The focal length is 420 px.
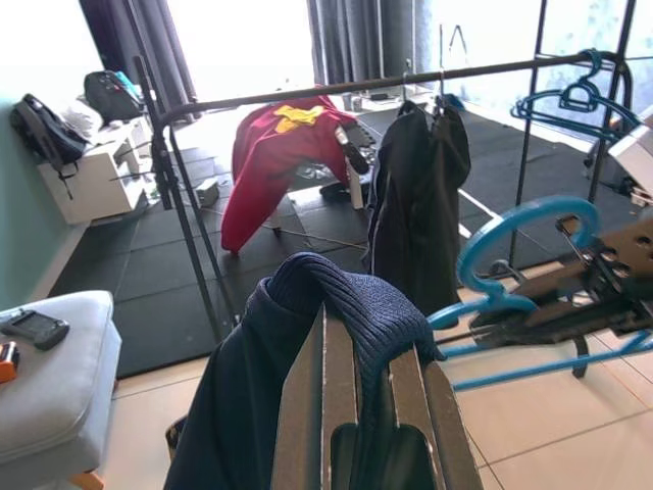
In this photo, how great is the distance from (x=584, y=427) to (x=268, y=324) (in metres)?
1.286

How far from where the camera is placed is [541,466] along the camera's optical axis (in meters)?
1.016

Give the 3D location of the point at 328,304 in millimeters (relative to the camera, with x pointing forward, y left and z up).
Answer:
(87, 0, -13)

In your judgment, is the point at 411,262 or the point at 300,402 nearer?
the point at 300,402

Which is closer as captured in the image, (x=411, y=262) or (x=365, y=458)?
(x=365, y=458)

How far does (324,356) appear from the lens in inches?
2.87

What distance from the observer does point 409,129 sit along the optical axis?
833 millimetres

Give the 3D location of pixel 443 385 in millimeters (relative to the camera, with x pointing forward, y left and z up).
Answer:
(73, -20, -25)

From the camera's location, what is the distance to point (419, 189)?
82.1 centimetres

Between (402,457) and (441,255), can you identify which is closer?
(402,457)

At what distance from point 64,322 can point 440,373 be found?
1213 millimetres

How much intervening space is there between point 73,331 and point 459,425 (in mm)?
1227

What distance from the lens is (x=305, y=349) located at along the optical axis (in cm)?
7.7

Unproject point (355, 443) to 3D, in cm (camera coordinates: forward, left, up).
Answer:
(6.3, -0.4, -3.0)

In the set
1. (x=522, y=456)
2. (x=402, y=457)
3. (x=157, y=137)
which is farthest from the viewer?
(x=522, y=456)

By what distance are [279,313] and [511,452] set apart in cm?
117.5

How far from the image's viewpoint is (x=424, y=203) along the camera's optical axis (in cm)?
82.4

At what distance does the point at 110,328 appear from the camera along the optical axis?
1.210 m

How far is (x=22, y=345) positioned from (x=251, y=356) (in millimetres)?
1179

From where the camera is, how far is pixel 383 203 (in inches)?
34.23

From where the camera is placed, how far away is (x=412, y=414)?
65 mm

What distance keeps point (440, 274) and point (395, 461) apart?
32.99 inches

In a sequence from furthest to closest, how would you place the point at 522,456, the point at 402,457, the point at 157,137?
1. the point at 522,456
2. the point at 157,137
3. the point at 402,457
